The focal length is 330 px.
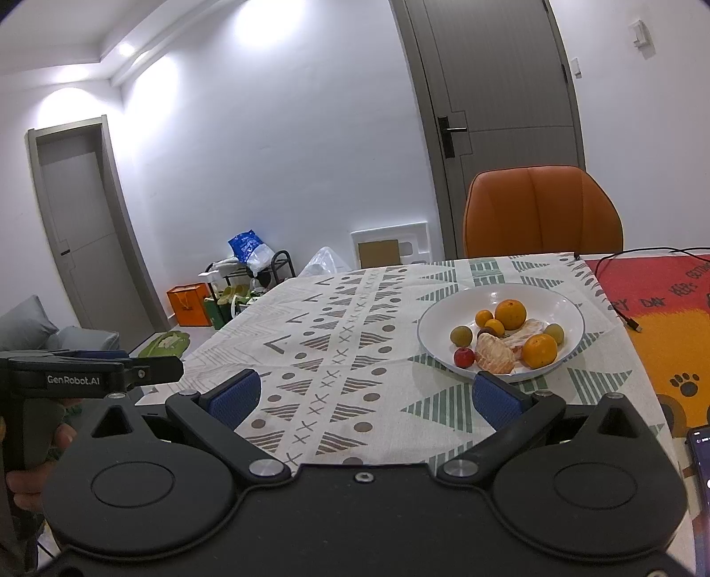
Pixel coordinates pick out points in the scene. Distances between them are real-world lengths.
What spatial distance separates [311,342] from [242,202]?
189.6 centimetres

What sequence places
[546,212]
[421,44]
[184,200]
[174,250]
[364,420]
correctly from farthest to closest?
[174,250] → [184,200] → [421,44] → [546,212] → [364,420]

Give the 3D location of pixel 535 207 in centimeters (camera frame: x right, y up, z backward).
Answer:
(47.7, 24.3, -81.9)

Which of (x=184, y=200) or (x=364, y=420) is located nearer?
(x=364, y=420)

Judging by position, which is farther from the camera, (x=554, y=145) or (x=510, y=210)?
(x=554, y=145)

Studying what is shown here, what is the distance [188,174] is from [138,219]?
0.713 m

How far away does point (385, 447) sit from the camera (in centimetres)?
28.5

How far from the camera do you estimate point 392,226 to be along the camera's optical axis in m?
1.900

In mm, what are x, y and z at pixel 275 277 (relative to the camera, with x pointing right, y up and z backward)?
(-570, 103, -2071)

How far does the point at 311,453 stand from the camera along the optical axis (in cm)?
29.2

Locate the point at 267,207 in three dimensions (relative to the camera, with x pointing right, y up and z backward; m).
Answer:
(-0.635, 0.564, -2.057)

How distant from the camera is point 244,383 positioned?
112 millimetres

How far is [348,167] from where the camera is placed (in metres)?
1.817

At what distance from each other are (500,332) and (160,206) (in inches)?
108.73

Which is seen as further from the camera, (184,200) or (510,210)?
(184,200)

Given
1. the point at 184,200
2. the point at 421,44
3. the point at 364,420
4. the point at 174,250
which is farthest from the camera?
the point at 174,250

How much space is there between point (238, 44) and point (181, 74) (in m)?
0.543

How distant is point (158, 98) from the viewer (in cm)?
187.7

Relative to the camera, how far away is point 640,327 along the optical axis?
327mm

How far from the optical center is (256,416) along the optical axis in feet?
1.174

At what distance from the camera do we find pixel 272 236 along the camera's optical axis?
84.30 inches

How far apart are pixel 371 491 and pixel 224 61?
2.447 metres

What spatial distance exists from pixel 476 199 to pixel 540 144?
107.2 centimetres
